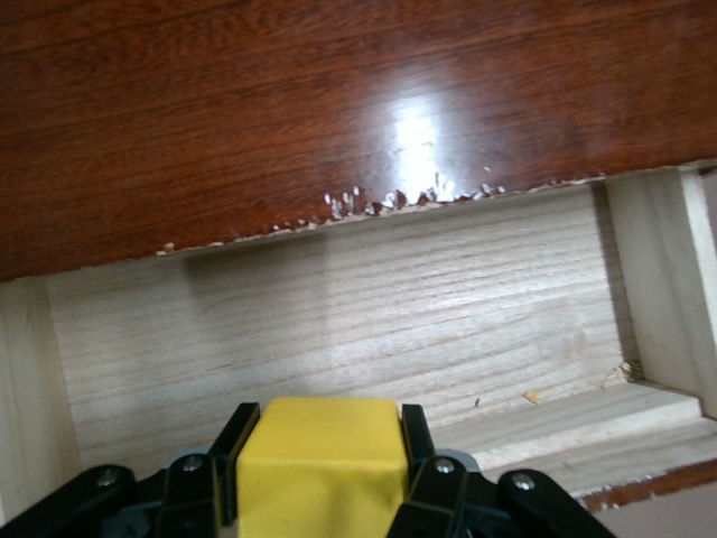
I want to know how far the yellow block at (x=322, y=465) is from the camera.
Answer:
0.124 m.
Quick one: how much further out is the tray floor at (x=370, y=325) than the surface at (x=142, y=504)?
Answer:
0.123 m.
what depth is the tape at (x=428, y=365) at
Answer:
No tape in view.
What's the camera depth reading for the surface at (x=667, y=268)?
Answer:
0.212 m.
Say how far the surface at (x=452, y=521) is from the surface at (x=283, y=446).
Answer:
0.061 m.
